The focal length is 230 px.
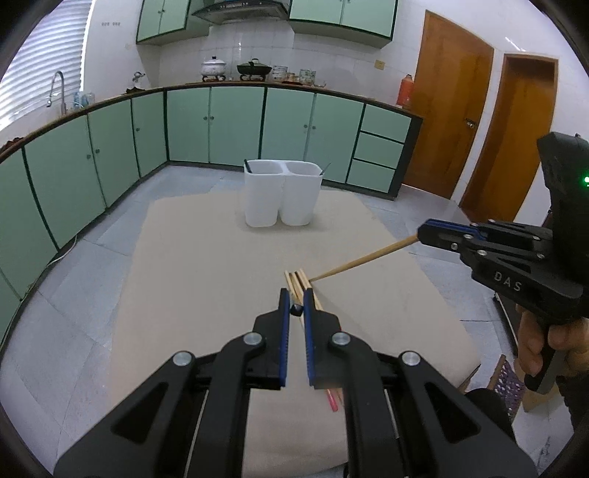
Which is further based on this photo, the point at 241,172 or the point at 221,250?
the point at 241,172

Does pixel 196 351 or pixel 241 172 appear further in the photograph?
pixel 241 172

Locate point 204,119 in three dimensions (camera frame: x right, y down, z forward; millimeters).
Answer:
(-749, -1004, 1562)

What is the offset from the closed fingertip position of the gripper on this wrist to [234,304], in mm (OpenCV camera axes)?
(-89, 57, 181)

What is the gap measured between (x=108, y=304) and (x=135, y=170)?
3.808ft

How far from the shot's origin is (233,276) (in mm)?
353

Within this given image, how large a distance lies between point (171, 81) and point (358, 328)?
2.799m

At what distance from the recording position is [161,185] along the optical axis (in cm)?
154.4

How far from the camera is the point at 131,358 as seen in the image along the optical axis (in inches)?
8.29

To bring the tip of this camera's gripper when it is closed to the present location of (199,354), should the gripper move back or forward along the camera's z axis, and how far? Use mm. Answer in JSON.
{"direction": "forward", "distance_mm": 112}

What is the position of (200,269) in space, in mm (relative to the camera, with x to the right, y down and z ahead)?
(-159, 48, 352)

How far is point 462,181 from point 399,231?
1.443 metres

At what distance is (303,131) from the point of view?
156.2 cm

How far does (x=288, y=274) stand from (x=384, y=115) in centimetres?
155.6

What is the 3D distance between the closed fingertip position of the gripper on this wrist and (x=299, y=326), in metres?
0.190

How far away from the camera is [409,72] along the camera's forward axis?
148.8cm

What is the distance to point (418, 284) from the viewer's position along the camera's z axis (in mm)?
391

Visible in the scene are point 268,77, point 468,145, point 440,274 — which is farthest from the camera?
point 468,145

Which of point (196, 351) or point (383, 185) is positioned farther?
point (383, 185)

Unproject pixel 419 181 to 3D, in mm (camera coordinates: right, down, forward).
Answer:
(1375, -666, 2180)

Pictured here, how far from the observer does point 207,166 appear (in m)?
1.855

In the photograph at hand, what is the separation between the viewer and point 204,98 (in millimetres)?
1451

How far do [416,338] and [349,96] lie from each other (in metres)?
1.593

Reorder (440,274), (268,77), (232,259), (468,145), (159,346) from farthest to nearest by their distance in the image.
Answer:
(468,145)
(268,77)
(440,274)
(232,259)
(159,346)

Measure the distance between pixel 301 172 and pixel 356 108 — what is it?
130.6cm

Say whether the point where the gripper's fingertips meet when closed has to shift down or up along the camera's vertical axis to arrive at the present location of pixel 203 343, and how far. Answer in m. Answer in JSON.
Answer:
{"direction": "down", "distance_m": 0.098}

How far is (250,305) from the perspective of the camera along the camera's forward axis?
1.035 ft
